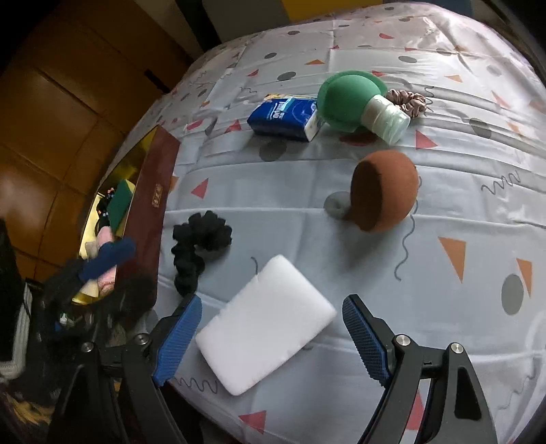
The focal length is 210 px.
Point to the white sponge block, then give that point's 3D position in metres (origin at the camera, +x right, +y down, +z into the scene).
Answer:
[266, 328], at (-0.003, 0.057, 0.125)

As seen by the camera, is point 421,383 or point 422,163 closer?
point 421,383

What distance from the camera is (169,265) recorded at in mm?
210

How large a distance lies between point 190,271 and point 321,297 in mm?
104

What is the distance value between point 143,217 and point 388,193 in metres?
0.242

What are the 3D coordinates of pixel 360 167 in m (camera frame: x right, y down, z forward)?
(0.056, -0.045, 0.119)

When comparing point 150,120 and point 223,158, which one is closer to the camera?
point 223,158

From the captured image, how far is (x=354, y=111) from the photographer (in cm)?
14.9

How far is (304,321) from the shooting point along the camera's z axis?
0.389 ft

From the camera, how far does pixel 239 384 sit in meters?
0.117

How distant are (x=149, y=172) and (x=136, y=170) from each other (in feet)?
0.571

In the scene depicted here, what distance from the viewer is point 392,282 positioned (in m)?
0.123

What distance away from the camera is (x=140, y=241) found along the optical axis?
0.202 m

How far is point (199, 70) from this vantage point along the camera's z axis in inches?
18.37

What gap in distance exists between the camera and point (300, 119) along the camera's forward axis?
176 millimetres

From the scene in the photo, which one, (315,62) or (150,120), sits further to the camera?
(150,120)

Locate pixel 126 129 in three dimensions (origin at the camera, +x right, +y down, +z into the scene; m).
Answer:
(-0.800, -0.602, 0.833)

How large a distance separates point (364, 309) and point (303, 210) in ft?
0.317
